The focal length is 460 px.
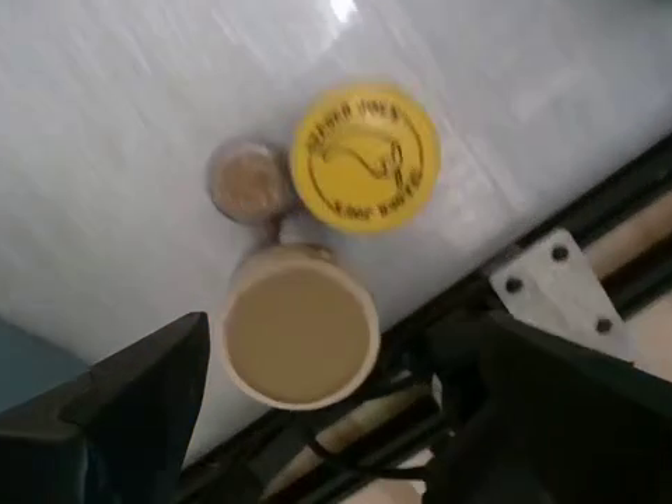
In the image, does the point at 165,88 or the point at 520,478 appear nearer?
the point at 520,478

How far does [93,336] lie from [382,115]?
228mm

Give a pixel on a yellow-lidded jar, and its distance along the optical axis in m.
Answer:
(364, 156), 0.145 m

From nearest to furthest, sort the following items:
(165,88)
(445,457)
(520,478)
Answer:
1. (520,478)
2. (445,457)
3. (165,88)

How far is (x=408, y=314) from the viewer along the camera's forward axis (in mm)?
283

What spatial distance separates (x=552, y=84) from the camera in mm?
250

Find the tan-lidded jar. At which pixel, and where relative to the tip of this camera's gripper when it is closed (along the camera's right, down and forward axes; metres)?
(298,328), offset (-0.017, 0.009, 0.054)

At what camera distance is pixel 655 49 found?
25.0 cm

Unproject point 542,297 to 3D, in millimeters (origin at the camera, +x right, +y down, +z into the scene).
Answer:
(118, 26, 266)

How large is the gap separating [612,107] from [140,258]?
0.915ft

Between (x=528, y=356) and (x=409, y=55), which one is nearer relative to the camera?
(x=528, y=356)

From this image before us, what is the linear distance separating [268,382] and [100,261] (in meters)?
0.150

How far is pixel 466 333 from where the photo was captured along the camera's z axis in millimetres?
219

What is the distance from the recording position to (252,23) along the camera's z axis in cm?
22.8

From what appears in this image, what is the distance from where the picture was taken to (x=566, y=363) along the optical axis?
3.21 inches

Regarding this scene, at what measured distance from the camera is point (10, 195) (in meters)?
0.241

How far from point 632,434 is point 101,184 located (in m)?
0.256

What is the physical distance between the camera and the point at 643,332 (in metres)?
0.289

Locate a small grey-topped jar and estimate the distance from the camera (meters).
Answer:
(249, 179), 0.197 meters

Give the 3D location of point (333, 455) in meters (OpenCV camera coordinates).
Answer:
(-0.002, 0.132, 0.291)
